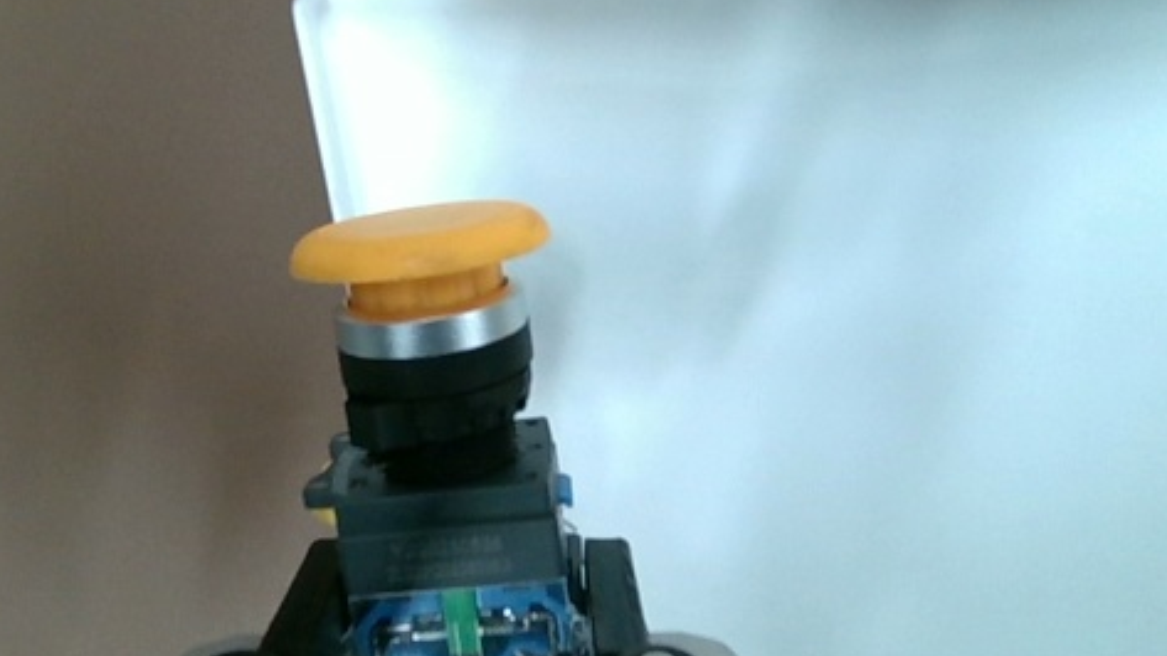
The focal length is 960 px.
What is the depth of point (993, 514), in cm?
26.3
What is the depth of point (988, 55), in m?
0.21
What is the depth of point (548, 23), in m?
0.21
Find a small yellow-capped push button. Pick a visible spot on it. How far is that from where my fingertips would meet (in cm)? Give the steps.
Where the fingertips would meet: pixel (468, 588), depth ≈ 16.4 cm
Small yellow-capped push button: pixel (413, 262), depth ≈ 13.7 cm
Ahead = object depth − fingertip depth = 13.7 − 16.4 = -2.7 cm
Right of the fingertips ≈ -0.6 cm
Down from the fingertips ≈ -5.7 cm
Distance = √(ahead² + right² + down²) = √((-2.7)² + (-0.6)² + (-5.7)²) = 6.3 cm
